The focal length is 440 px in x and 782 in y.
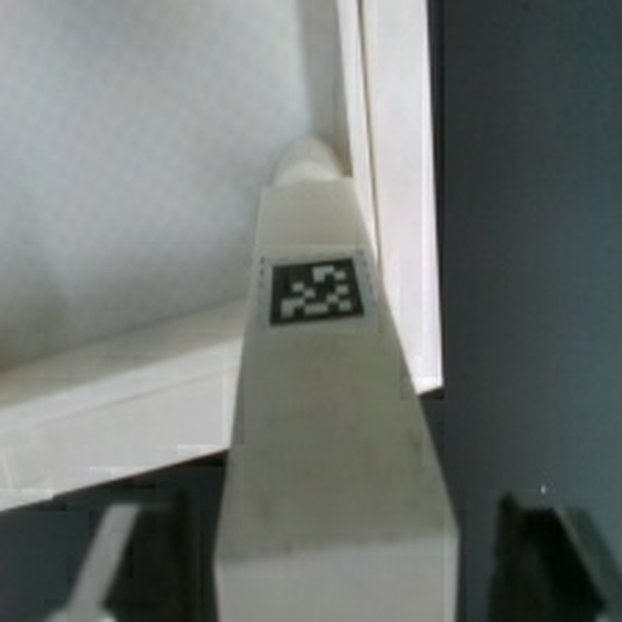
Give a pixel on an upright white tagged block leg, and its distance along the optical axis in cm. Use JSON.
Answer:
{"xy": [320, 417], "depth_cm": 7.0}

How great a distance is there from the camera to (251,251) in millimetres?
195

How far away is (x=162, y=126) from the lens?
18.5cm

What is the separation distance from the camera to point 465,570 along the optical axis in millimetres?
237

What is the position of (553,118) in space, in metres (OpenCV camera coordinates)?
(0.100, -0.044, 0.184)

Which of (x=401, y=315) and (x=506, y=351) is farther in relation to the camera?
(x=506, y=351)

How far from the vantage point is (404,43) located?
0.151m

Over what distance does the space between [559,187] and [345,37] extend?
0.345 feet

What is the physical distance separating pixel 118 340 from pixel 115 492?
55 mm

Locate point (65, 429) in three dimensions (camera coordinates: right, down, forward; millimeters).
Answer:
(-105, 29, 185)

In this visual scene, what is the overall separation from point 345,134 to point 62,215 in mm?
126

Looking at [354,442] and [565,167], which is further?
[565,167]

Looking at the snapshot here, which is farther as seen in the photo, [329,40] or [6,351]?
[6,351]

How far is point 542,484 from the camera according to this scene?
22.5 centimetres

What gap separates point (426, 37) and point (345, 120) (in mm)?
32

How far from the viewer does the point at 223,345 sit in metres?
0.176

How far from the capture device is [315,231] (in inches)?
4.75

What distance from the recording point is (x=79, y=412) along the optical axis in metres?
0.183
